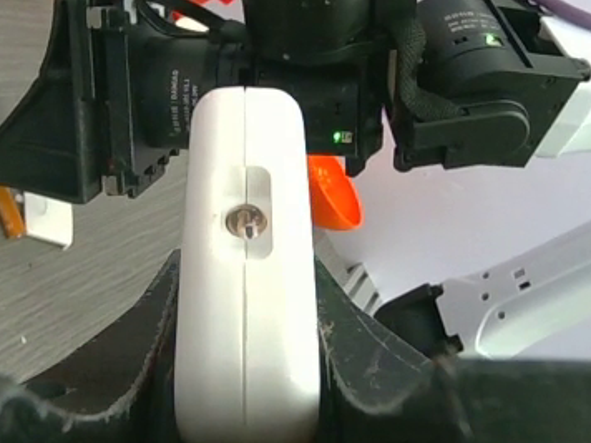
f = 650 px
Q1. Check whether the spot at pixel x=503, y=163 lies at a greater depth than the spot at pixel x=475, y=216. Answer yes or no.
A1. no

Q2. Please tell me whether the spot at pixel x=336, y=146 or the spot at pixel x=402, y=208 is farther from the camera.
A2. the spot at pixel x=402, y=208

Q3. distance camera the spot at pixel x=4, y=131
Report lengths in inches.
A3. approximately 12.7 inches

